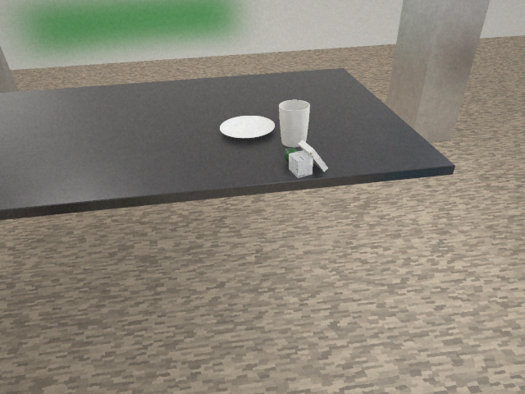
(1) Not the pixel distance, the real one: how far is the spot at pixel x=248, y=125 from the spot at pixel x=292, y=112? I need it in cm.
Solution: 23.5
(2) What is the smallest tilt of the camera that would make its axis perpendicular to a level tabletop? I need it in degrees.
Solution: 56
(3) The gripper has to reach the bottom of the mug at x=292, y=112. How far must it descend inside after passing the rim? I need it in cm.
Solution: 11.0
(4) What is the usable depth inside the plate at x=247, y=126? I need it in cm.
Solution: 1.1
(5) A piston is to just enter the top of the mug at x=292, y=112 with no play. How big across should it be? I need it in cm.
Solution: 8.2
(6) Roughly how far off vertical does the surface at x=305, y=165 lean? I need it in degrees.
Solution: 1
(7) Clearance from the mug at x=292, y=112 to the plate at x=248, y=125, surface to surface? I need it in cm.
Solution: 4.3
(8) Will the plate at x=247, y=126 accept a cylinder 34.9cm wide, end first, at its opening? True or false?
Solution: false
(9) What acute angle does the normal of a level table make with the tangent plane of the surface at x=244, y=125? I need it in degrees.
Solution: 88
